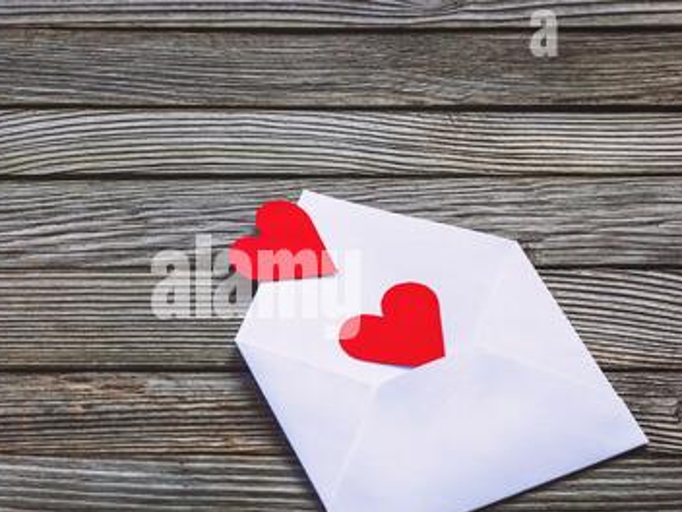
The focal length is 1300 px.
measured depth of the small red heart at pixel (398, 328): 26 inches
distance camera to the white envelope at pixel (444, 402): 26 inches
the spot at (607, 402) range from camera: 26 inches
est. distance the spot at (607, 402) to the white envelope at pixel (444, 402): 3 inches
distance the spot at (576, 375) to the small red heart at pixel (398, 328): 4 inches
